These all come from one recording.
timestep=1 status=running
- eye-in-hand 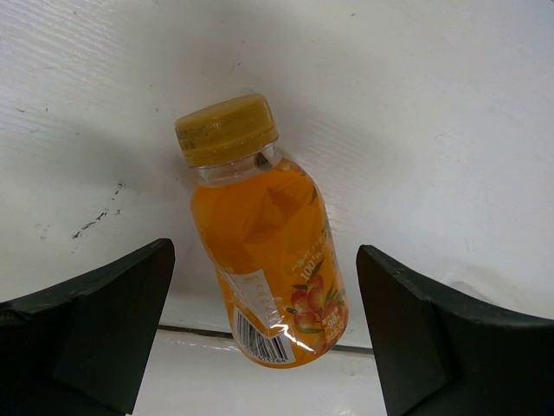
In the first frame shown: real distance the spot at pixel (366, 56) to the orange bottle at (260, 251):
4.2 in
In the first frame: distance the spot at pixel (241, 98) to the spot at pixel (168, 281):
3.3 in
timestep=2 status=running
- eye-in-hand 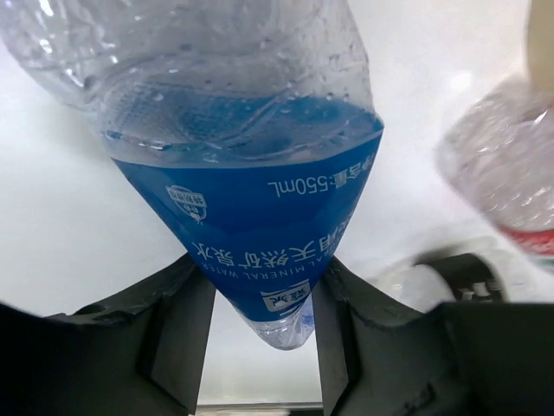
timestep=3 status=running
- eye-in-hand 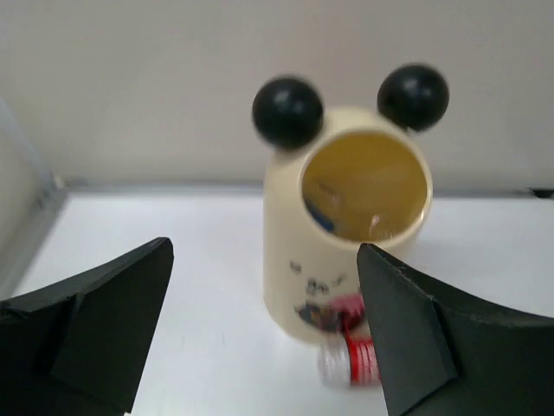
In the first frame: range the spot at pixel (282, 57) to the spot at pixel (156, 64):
2.2 in
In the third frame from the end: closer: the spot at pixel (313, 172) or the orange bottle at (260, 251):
the orange bottle at (260, 251)
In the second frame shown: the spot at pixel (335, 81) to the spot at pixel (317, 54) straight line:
0.6 in
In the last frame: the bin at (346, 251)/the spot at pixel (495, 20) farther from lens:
the spot at pixel (495, 20)
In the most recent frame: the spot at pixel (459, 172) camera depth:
29.2 in
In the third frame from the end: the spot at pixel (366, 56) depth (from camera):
6.4 in
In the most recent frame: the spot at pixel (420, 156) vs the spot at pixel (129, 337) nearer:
the spot at pixel (129, 337)
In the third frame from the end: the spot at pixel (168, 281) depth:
5.8 in
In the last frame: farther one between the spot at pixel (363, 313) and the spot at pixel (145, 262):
the spot at pixel (363, 313)
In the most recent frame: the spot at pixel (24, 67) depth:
23.6 in
